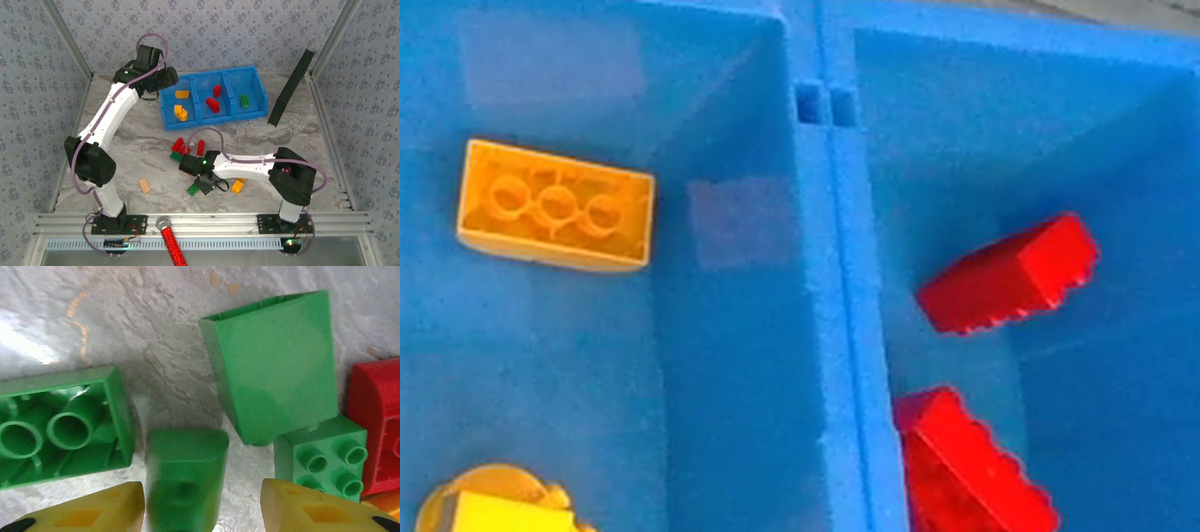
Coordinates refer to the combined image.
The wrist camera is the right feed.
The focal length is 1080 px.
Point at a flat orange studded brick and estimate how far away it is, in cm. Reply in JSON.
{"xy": [557, 204], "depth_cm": 36.2}
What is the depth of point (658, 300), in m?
0.378
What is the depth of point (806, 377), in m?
0.284
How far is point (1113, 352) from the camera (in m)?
0.387
